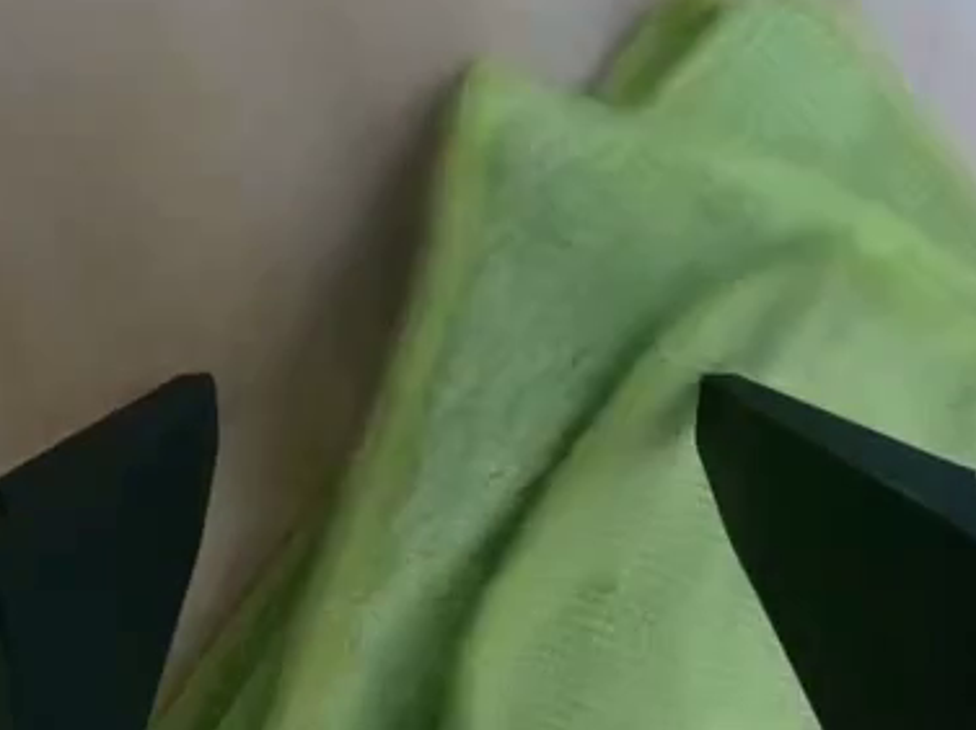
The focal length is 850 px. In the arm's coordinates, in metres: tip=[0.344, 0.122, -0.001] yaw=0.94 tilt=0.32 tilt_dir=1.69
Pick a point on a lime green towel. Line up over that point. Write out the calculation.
Lime green towel: pixel (713, 218)
Going straight down, the gripper lands at: (485, 412)
Gap right in the image ~ 0.032 m
Gap up in the image ~ 0.024 m
Image right, in the arm's axes = (cos(yaw), sin(yaw)) = (cos(0.94), sin(0.94)) = (0.590, 0.808)
Image up, in the arm's axes = (-sin(yaw), cos(yaw)) = (-0.808, 0.590)
Move = gap right * image right + gap up * image up = 0.032 * (0.590, 0.808) + 0.024 * (-0.808, 0.590) = (-0.001, 0.040) m
New position = tip + move = (0.344, 0.122) + (-0.001, 0.040) = (0.343, 0.162) m
Length of the move = sqrt((-0.001)**2 + 0.040**2) = 0.040 m
Already lined up (within 0.02 m)? 0.040 >= 0.02, so no
